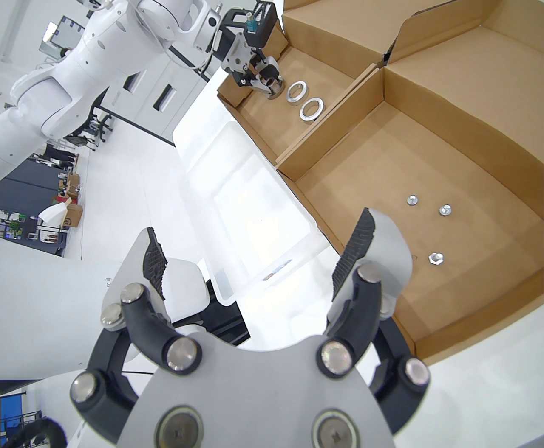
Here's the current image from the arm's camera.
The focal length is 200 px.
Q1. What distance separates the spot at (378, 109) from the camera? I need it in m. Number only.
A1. 0.333

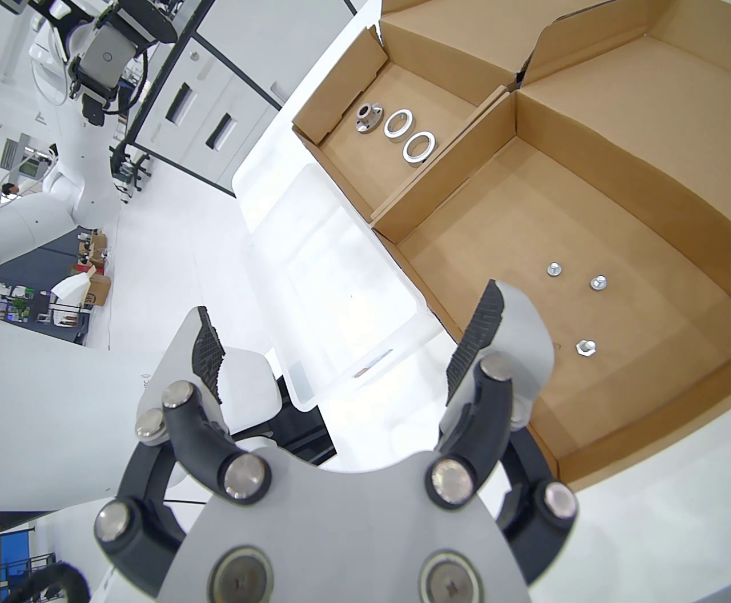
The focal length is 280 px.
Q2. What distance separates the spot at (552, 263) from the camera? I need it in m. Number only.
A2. 0.279

